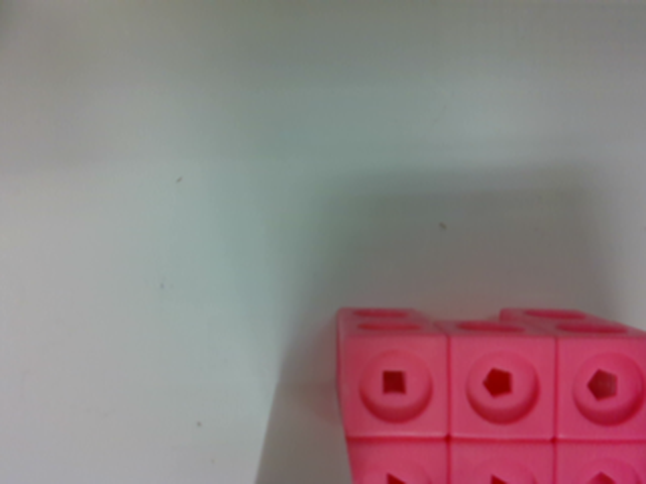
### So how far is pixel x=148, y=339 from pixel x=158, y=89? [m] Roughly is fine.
0.06 meters

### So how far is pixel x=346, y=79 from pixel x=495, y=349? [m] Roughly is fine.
0.08 meters

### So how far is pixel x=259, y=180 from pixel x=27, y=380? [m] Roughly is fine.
0.07 meters

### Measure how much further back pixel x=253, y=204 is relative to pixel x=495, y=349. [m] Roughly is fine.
0.04 meters

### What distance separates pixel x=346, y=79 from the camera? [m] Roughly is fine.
0.15 meters

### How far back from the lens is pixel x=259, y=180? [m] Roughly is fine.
0.15 meters

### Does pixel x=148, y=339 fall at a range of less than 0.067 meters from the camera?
nope

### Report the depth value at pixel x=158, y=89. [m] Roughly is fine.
0.15 meters

